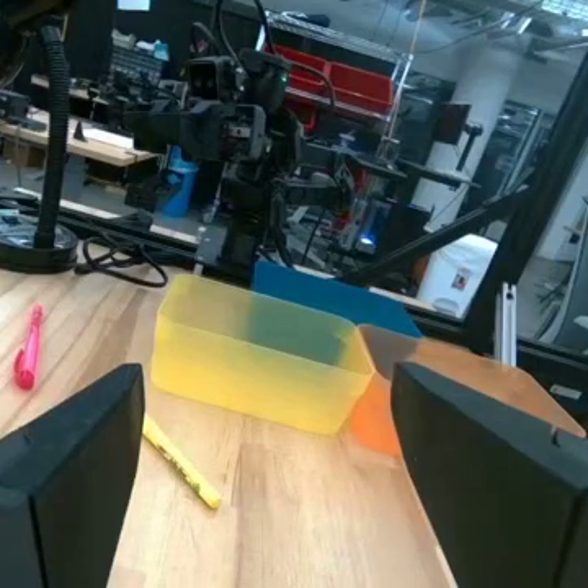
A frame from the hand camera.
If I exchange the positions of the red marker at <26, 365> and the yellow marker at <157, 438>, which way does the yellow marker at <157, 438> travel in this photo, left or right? Left.
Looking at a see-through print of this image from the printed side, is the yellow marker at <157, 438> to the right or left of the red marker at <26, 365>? Right.
